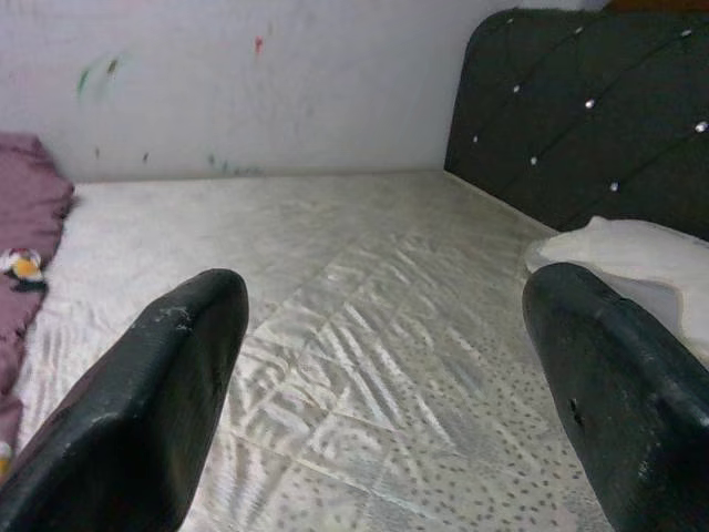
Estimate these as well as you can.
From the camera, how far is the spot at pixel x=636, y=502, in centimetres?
roughly 6.6 centimetres

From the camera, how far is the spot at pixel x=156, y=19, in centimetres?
roughly 116.4 centimetres

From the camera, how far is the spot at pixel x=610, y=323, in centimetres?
roughly 7.5 centimetres

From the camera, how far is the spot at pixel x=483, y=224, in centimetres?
roughly 127.2 centimetres

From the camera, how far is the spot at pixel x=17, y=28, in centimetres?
roughly 106.6 centimetres

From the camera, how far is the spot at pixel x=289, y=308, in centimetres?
roughly 81.7 centimetres

